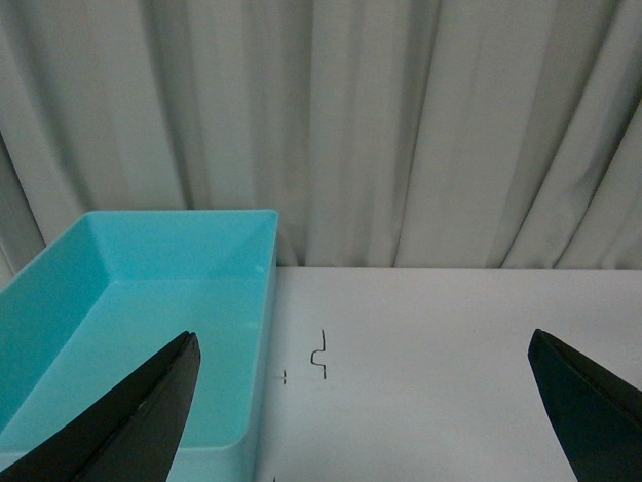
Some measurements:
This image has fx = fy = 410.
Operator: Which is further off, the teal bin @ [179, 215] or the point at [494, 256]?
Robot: The point at [494, 256] is the farther one.
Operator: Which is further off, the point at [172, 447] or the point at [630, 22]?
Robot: The point at [630, 22] is the farther one.
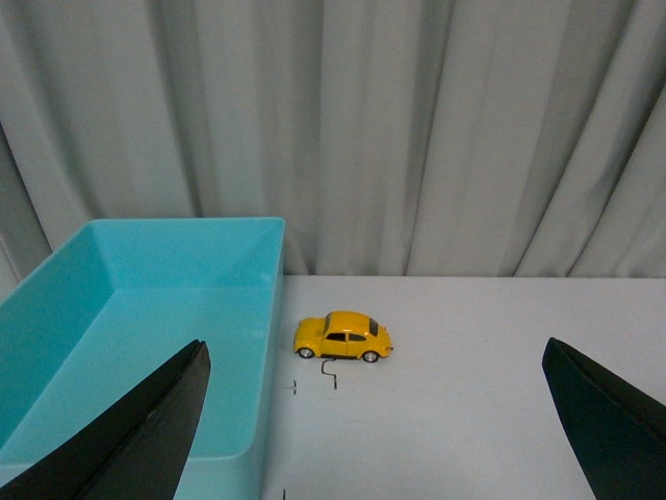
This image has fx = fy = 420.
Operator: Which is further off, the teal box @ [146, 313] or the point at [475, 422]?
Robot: The teal box @ [146, 313] is the farther one.
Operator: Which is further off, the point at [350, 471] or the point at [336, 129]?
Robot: The point at [336, 129] is the farther one.
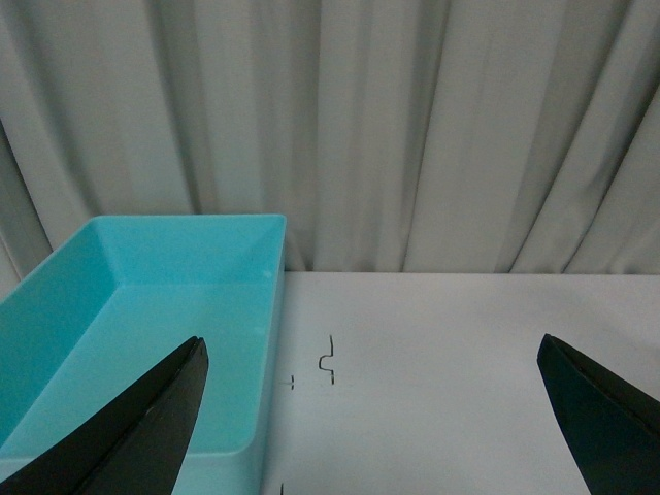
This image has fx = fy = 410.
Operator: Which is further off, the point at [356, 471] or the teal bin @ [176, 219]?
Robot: The teal bin @ [176, 219] is the farther one.
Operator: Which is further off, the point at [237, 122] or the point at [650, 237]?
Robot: The point at [650, 237] is the farther one.
